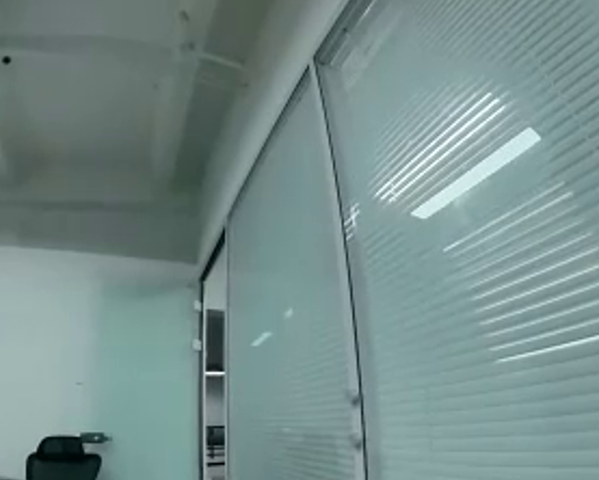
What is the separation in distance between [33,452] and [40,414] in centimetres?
25.9

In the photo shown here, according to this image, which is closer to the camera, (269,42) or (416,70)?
(416,70)

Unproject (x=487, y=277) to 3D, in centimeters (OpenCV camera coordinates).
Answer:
(28.2, 4.4, 45.9)

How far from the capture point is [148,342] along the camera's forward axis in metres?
2.036

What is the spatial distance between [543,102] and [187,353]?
7.401ft

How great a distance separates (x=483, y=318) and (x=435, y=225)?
0.621 ft

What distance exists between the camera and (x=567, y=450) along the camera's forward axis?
27.8 cm

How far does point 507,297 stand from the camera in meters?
0.422

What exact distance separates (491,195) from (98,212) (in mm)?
2730

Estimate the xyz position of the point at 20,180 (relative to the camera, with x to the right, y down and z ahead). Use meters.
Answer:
(-2.308, -0.650, 2.325)

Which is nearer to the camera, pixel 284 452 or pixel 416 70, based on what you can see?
pixel 416 70

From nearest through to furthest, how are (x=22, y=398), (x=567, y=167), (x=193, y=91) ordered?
(x=567, y=167)
(x=22, y=398)
(x=193, y=91)

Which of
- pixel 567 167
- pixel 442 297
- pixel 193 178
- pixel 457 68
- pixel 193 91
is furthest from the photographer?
pixel 193 178

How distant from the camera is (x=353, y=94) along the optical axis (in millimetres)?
913

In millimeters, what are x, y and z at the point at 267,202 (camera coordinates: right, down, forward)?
(-129, -154, 1343)

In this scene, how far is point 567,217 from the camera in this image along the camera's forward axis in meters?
0.373

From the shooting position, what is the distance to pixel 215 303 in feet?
7.769

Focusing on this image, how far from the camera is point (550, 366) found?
33.8cm

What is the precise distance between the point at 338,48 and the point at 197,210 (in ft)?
6.588

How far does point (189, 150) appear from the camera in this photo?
265.0 centimetres

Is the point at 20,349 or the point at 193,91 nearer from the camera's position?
the point at 20,349

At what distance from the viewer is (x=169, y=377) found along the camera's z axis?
1.965 meters

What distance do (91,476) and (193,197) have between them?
2.282 meters
